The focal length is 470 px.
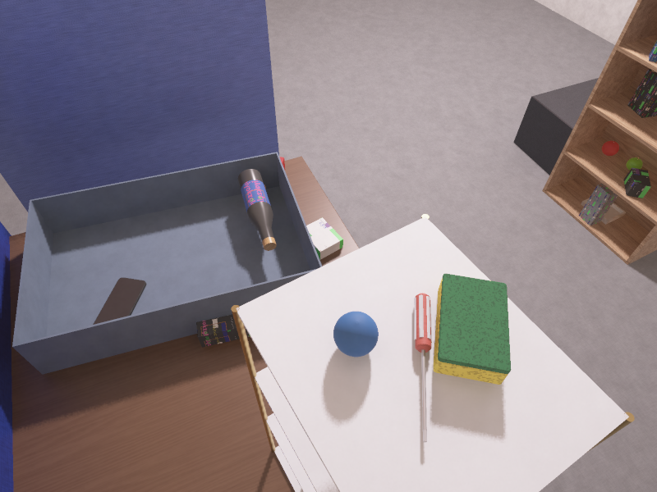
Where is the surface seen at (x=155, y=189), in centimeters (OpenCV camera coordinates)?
(-43.9, -14.5, 118.5)

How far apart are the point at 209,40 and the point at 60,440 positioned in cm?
104.8

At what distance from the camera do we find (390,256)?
0.530 meters

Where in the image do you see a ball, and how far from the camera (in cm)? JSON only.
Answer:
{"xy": [356, 334], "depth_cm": 42.1}

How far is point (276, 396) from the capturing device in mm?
591

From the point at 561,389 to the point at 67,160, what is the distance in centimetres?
142.9

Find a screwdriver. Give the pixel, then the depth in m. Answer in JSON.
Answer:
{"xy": [423, 343], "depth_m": 0.443}

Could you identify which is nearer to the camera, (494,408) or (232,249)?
(494,408)

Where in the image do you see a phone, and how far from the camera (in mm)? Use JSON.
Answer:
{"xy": [121, 299], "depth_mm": 1056}

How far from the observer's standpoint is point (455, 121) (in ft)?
9.146

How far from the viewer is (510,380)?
437 millimetres

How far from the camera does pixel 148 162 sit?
150.6 centimetres

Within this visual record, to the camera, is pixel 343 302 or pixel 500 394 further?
pixel 343 302

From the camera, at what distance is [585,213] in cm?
223.9

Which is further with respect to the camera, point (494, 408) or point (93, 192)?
point (93, 192)

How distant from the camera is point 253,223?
3.671ft

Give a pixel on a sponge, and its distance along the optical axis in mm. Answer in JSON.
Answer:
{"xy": [472, 330], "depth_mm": 437}

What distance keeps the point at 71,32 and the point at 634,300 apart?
2.243m

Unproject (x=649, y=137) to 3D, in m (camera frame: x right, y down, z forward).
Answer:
(1.275, -0.433, 1.858)

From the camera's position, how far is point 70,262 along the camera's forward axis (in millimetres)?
1131

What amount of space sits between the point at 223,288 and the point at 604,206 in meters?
1.867
